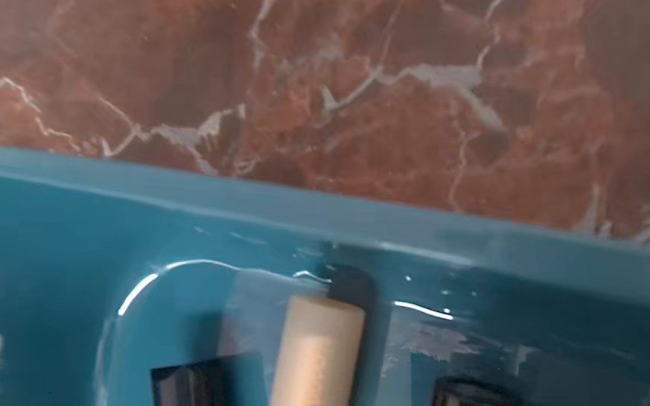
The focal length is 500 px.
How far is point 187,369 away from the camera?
5.56 inches

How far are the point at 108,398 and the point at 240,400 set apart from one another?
53 mm

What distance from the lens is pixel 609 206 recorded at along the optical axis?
0.112 m

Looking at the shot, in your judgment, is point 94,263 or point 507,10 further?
point 94,263

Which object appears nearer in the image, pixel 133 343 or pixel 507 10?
pixel 507 10

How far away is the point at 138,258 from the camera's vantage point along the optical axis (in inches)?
6.38

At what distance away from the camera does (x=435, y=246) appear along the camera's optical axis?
6.2 cm

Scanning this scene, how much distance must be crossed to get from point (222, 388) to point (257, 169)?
63 millimetres

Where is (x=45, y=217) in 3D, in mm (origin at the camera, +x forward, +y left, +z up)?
(129, 68, -4)

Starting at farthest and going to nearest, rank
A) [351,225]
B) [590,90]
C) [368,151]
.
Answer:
1. [368,151]
2. [590,90]
3. [351,225]

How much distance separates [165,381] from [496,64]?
11.9 cm

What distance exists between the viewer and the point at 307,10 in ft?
0.515

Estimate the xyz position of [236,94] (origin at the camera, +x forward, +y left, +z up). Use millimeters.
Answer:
(166, 27, 30)

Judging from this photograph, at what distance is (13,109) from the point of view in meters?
0.219

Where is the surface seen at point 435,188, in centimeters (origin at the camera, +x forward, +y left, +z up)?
(13.2, -2.9, 0.3)

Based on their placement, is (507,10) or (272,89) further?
(272,89)

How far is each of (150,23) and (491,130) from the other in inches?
4.81

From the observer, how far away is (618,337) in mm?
100

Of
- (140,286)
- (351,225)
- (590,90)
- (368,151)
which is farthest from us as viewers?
(140,286)

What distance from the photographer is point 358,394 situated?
13.0cm

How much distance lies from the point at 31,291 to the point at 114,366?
1.48 inches

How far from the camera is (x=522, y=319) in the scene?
4.36 inches
